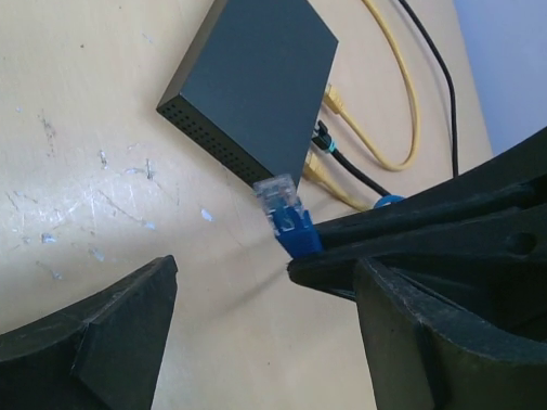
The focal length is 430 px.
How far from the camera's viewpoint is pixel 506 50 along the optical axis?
690 mm

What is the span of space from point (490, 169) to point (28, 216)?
0.186 m

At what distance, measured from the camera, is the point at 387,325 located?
0.342 ft

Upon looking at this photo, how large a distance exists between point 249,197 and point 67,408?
0.703ft

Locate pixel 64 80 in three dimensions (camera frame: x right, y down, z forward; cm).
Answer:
(-10.2, -6.0, 20.8)

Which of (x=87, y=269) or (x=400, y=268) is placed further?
(x=87, y=269)

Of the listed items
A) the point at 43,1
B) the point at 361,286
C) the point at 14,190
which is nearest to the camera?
the point at 361,286

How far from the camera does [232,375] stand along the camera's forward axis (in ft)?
0.804

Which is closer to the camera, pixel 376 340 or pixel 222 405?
pixel 376 340

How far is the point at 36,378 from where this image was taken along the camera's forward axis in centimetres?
6.4

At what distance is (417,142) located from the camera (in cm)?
48.7

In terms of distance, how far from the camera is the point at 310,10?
331 millimetres

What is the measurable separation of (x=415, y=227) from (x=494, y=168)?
3.3cm

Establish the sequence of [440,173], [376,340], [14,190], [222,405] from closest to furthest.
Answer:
[376,340], [14,190], [222,405], [440,173]

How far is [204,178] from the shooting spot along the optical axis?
258mm

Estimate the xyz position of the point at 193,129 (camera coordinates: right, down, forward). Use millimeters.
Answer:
(-46, -43, 248)

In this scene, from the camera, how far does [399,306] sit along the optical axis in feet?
0.312

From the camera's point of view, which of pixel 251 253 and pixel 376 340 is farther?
pixel 251 253

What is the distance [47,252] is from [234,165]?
0.120 metres

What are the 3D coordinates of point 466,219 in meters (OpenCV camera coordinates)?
(0.065, 0.005, 0.142)

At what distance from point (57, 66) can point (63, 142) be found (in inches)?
1.50

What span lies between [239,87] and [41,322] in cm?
19.8

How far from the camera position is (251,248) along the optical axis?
27.6cm
